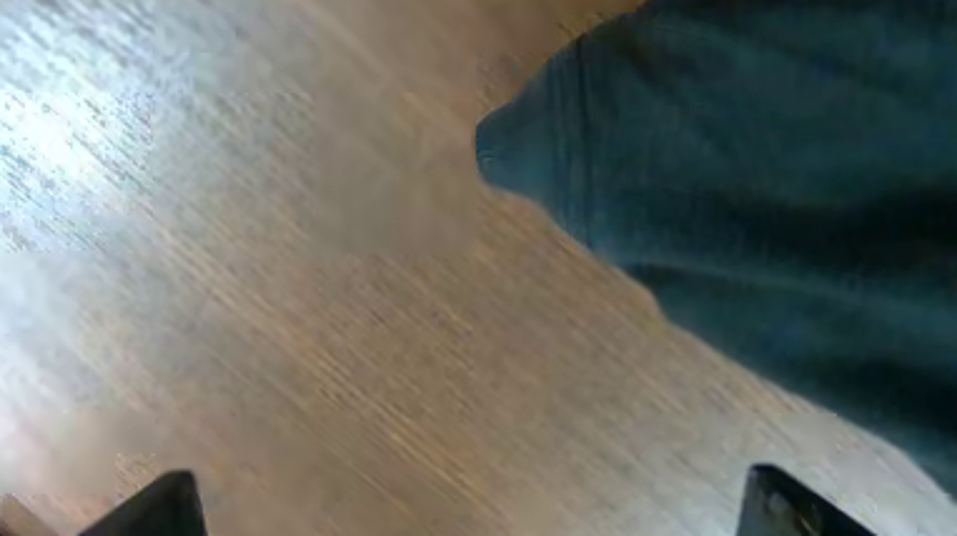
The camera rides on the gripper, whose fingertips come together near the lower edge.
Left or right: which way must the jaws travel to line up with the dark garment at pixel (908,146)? right
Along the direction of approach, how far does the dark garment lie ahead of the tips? ~71mm
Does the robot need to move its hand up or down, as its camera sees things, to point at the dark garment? up
